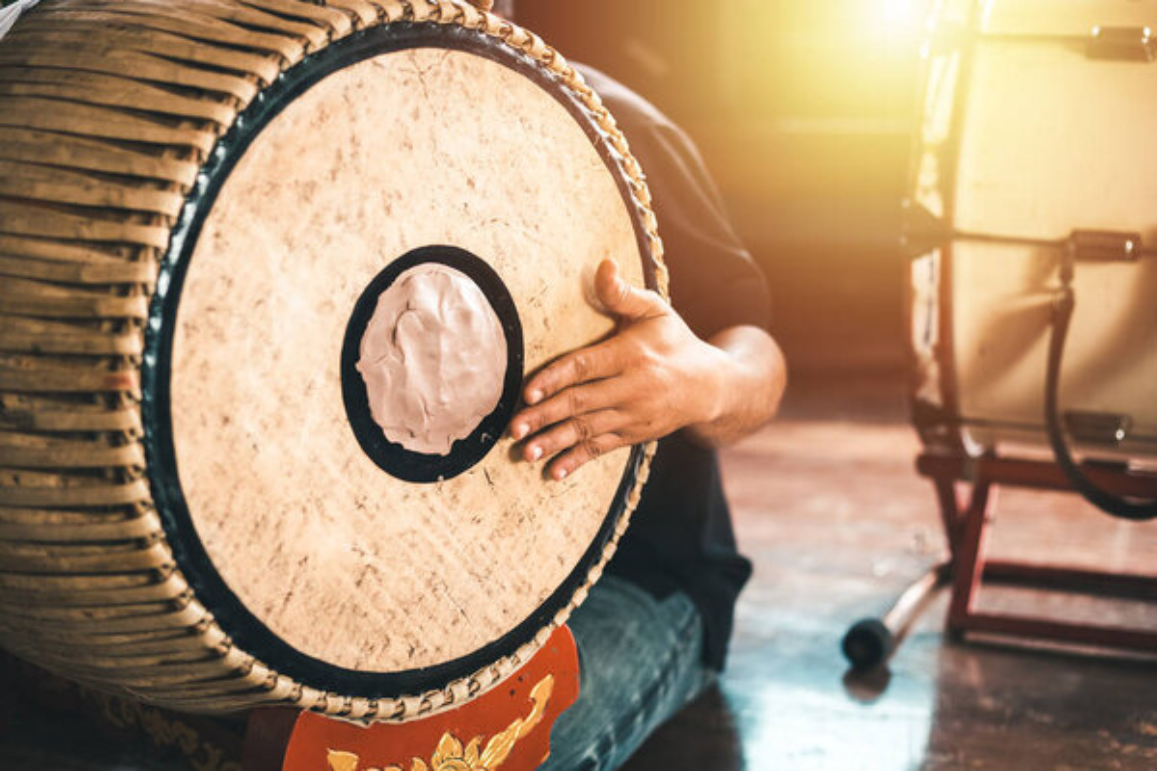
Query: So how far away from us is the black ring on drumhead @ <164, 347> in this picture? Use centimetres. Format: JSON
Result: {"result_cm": 117.5}
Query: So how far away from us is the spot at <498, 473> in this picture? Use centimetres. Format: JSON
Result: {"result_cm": 138.4}
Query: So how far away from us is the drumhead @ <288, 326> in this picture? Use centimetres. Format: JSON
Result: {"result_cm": 123.9}
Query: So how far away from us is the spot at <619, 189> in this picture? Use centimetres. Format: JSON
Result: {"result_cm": 144.6}
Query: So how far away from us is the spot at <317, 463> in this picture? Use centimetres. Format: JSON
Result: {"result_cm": 126.5}
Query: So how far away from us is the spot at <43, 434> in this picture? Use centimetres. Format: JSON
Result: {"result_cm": 118.8}
